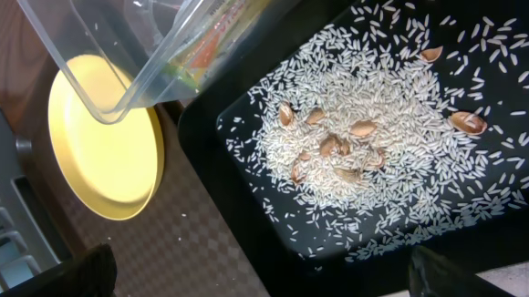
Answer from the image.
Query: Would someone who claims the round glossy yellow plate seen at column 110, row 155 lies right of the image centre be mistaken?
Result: Yes
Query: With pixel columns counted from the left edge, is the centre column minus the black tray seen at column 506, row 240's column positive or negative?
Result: Negative
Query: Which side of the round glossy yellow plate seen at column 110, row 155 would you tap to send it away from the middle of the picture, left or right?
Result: Right
